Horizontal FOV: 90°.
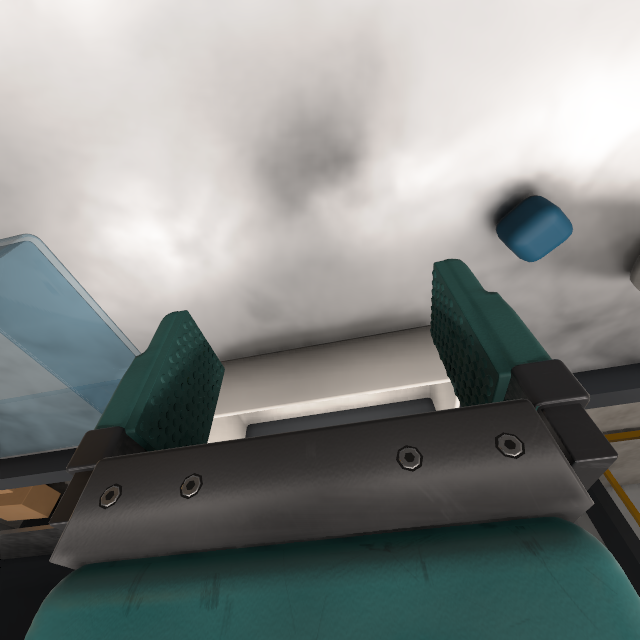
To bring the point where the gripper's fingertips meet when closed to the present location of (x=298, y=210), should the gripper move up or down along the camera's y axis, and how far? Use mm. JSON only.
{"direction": "up", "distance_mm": 65}

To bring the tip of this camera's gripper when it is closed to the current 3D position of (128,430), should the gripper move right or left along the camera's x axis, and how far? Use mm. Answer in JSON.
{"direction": "left", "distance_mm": 50}

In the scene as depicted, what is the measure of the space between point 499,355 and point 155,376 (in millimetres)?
99

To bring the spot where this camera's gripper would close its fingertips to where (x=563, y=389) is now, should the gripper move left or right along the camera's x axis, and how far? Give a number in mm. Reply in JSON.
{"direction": "right", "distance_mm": 54}

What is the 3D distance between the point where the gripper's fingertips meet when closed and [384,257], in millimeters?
99

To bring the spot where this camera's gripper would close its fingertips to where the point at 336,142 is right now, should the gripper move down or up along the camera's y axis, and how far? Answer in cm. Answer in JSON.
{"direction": "up", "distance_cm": 9.2}

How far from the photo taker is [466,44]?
5.48 inches

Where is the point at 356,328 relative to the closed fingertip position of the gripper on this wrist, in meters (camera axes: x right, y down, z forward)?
(0.031, 0.006, 0.120)

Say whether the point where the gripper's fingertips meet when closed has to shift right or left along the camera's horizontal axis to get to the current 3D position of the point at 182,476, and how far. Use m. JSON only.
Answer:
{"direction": "left", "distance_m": 0.026}

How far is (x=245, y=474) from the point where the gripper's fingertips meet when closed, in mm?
76

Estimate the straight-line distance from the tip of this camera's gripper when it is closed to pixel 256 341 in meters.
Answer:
0.136

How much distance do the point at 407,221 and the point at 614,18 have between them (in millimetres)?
116

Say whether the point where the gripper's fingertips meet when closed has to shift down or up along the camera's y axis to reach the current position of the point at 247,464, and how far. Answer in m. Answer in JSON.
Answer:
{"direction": "down", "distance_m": 0.028}

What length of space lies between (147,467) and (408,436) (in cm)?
5.6

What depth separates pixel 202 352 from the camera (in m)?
0.130

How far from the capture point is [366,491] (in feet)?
0.183

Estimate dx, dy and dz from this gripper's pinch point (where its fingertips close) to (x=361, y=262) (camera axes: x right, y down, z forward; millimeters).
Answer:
(30, -39, 80)

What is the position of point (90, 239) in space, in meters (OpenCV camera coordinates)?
(-0.140, -0.049, 0.193)

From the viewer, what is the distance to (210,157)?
165mm

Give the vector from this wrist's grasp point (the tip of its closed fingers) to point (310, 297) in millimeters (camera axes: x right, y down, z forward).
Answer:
(-5, -17, 98)
